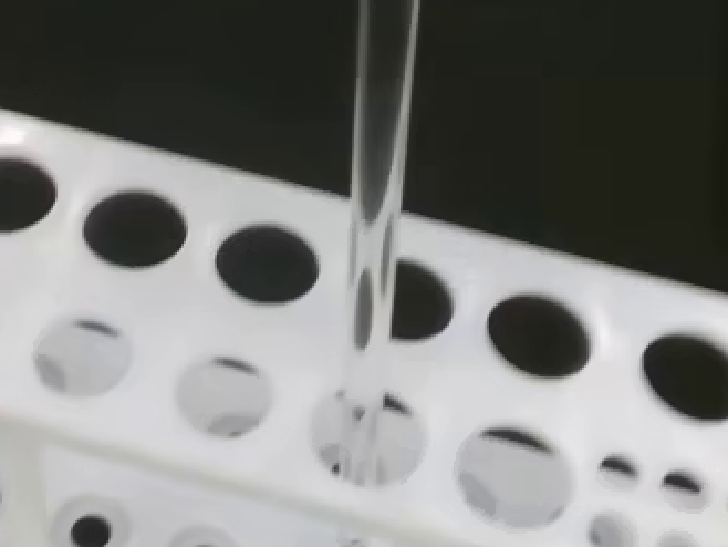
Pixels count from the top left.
Is the spot at pixel 638,32 located more distant from the camera compared to the spot at pixel 335,501? Write 1 for yes and 0 for no. -> 1
whether the spot at pixel 111,160 is farther from the viewer than the spot at pixel 425,122
Write 1 for yes and 0 for no. -> 0
What depth would a depth sensor at the camera report for the spot at pixel 319,16? A rough figure will do. -> About 44 centimeters from the camera.
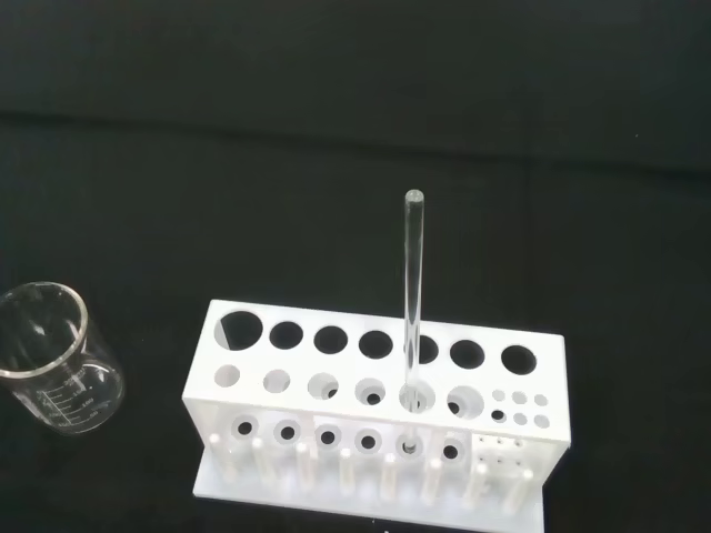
Is the spot at pixel 460,103 located more distant from the camera compared to the spot at pixel 68,494? Write 1 for yes and 0 for no. -> 1
whether the spot at pixel 9,511 is farther from the viewer than the spot at pixel 620,163
Write 1 for yes and 0 for no. -> 0
What depth would a depth sensor at the camera report for the spot at pixel 559,239? A rough figure will do. -> About 59 centimeters from the camera.
